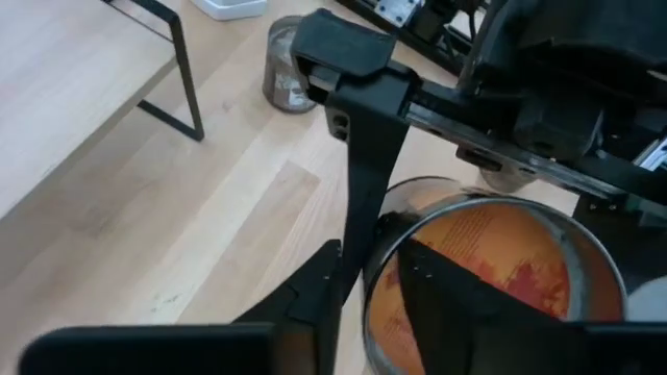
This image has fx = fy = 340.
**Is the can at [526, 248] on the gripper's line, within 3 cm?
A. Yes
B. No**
B.

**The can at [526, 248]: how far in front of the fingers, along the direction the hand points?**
0.3 in

